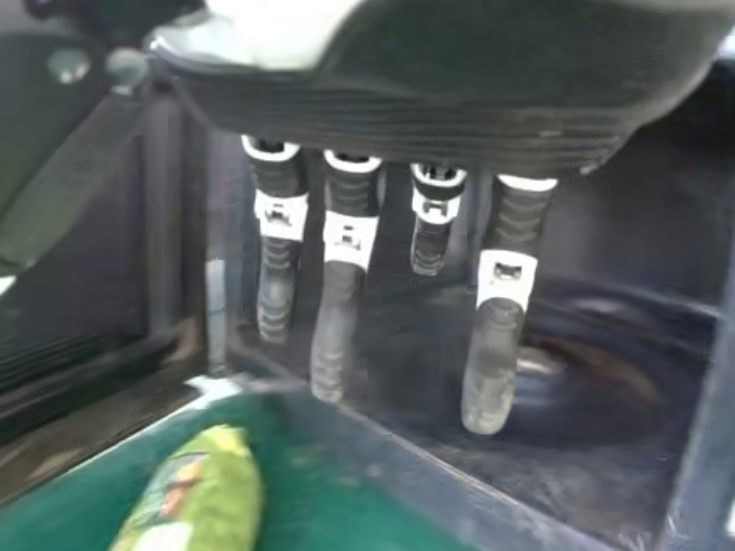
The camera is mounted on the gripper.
<question>Could you tell me how far apart the surface at (72, 259) and the surface at (636, 472) really are? Use a full sentence.</question>
<answer>A straight line from the surface at (72, 259) to the surface at (636, 472) would be 32.2 centimetres long.</answer>
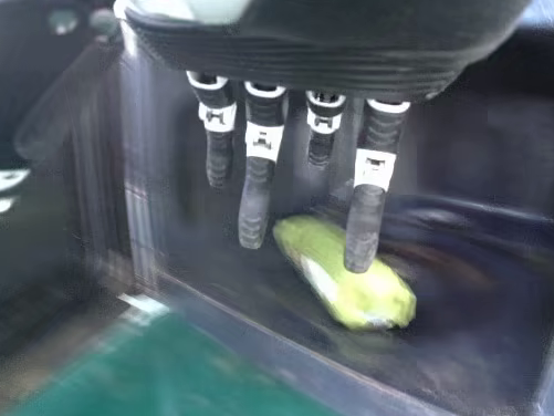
<question>Could you tell me how far apart the surface at (158, 343) and the surface at (93, 312) really are? Use a full sentence.</question>
<answer>A straight line from the surface at (158, 343) to the surface at (93, 312) would be 5.9 centimetres long.</answer>
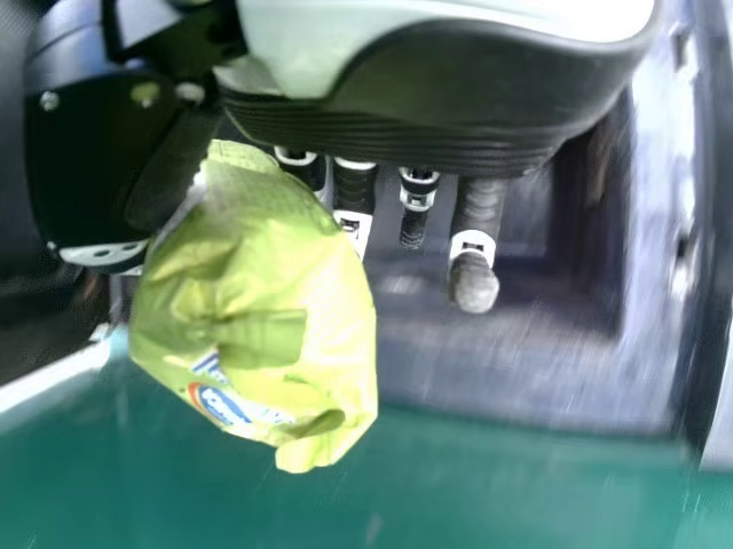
<question>Could you tell me how far apart the surface at (699, 185) and the surface at (87, 496) really are? Use a full sentence.</question>
<answer>A straight line from the surface at (699, 185) to the surface at (87, 496) would be 28.5 centimetres long.</answer>
